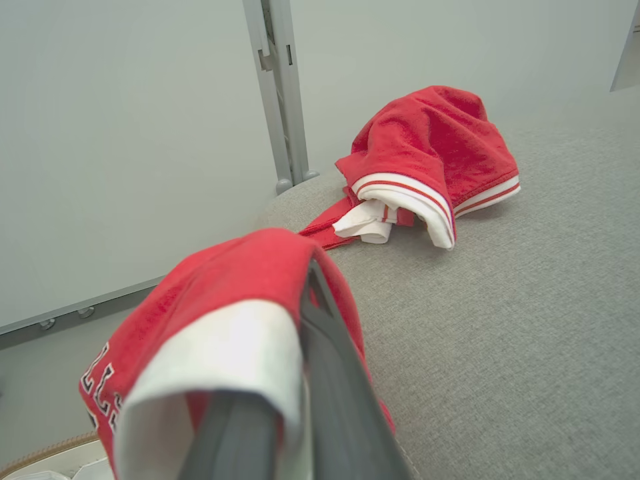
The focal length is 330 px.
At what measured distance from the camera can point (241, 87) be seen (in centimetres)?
62.0

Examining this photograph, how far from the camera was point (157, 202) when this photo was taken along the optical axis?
2.173ft

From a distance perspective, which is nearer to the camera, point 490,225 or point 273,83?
point 490,225

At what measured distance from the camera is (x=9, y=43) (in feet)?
1.44

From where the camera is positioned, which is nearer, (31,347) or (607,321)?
(607,321)

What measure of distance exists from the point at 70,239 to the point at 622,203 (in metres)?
0.85

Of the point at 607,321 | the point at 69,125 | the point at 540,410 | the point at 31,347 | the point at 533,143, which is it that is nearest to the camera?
the point at 540,410

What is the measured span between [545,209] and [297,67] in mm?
511

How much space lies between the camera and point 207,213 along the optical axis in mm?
719

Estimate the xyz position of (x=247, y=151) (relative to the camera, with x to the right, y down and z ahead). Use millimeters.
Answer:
(-155, -188, 686)

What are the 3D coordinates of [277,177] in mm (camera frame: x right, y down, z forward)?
(-98, -142, 743)

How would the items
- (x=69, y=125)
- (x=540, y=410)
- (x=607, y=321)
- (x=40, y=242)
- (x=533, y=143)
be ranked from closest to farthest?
(x=540, y=410) < (x=607, y=321) < (x=533, y=143) < (x=69, y=125) < (x=40, y=242)

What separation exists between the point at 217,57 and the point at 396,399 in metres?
0.61

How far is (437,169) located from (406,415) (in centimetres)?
19.3

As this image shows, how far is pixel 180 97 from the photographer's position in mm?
583

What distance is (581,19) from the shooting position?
2.726 ft

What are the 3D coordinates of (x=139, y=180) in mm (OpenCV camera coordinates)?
(-365, -121, 625)

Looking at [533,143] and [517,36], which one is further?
[517,36]

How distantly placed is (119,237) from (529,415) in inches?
28.85

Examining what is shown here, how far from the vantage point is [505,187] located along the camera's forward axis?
0.31 meters

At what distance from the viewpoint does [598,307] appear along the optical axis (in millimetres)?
238

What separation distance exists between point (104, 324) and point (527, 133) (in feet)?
3.02

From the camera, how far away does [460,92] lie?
0.31 m
